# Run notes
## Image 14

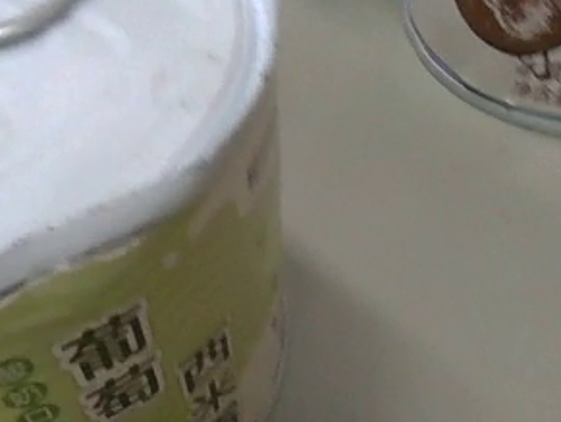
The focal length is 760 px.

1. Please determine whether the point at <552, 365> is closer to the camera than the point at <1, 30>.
No.
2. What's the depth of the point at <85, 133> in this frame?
Roughly 64mm.
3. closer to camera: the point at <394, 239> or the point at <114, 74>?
The point at <114, 74>.
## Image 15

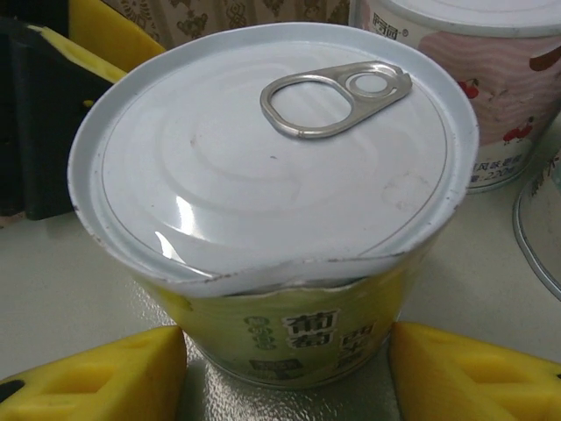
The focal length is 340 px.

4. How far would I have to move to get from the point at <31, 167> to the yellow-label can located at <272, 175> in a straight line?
Roughly 92mm.
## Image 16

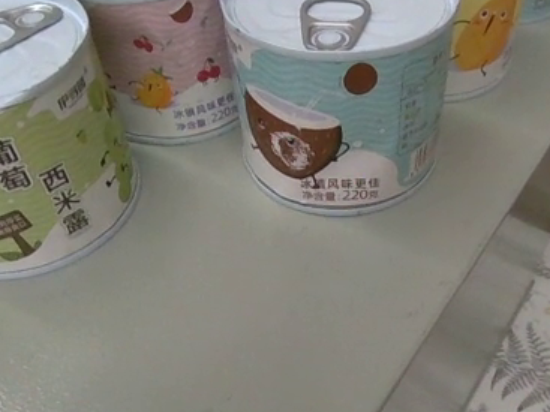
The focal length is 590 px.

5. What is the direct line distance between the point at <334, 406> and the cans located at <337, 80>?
Roughly 90mm.
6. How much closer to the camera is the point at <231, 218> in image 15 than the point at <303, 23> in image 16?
122mm.
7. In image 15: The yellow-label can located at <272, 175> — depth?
Roughly 59mm.
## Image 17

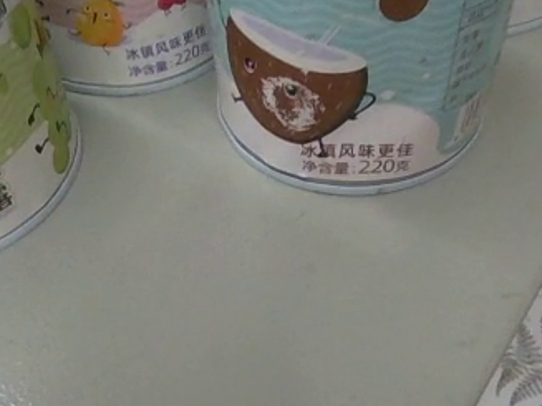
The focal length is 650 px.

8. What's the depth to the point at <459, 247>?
Roughly 152mm.
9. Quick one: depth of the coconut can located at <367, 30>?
Roughly 130mm.
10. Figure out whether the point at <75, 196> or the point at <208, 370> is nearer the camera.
The point at <208, 370>.
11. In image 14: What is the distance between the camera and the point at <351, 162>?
Roughly 145mm.
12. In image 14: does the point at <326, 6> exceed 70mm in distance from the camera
Yes.
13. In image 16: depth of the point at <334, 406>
Roughly 153mm.
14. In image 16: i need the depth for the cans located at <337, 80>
Roughly 166mm.
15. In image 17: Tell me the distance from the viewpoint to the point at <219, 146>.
Roughly 177mm.
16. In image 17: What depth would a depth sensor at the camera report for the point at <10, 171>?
Roughly 147mm.
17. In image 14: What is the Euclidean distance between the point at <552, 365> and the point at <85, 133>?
Roughly 86mm.
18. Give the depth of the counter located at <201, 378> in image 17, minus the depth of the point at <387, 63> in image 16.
-32mm.
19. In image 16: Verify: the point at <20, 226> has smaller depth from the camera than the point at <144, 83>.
Yes.
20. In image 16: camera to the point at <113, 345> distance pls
Roughly 174mm.
